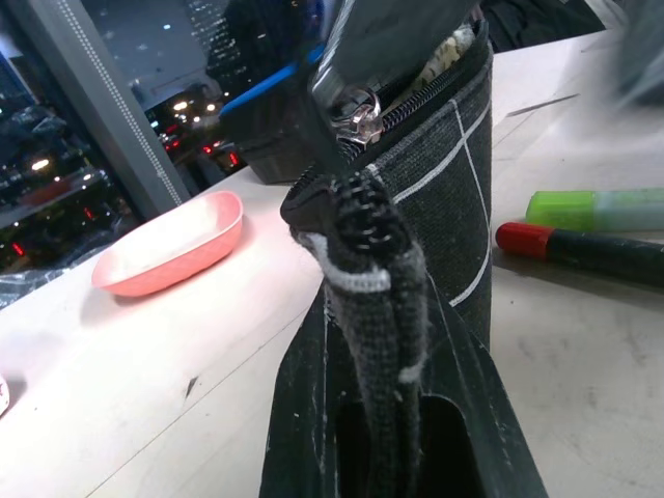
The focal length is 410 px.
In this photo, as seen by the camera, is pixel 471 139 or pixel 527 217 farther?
pixel 527 217

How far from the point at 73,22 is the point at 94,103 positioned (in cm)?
13.1

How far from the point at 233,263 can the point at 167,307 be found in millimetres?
70

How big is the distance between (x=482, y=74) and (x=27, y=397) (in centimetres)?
37.2

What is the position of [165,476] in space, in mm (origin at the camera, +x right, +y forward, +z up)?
(-78, 191, -105)

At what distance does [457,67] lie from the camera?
0.093m

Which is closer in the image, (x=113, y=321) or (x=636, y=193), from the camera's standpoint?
(x=636, y=193)

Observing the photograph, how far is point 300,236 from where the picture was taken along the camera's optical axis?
0.075 meters

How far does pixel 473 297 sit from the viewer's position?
130 millimetres

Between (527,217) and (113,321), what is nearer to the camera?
(527,217)

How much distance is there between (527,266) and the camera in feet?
0.722

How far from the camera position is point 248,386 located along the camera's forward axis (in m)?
0.224

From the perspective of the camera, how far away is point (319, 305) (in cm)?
7.7

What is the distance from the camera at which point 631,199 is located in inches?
8.63

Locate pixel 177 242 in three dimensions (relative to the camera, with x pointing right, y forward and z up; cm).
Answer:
(-16.8, 44.6, 1.2)

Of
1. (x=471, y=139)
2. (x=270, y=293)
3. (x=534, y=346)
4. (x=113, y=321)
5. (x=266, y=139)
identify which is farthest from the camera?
(x=266, y=139)

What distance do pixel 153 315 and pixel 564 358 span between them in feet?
1.018

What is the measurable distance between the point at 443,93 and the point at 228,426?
18.3 centimetres

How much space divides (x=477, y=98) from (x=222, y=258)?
0.339 metres

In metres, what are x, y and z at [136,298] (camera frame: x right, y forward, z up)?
(-0.190, 0.397, -0.044)

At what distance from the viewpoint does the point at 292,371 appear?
0.067 meters

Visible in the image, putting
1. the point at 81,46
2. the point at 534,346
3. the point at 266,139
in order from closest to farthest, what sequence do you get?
1. the point at 534,346
2. the point at 266,139
3. the point at 81,46

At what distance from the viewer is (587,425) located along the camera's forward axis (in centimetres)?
13.8
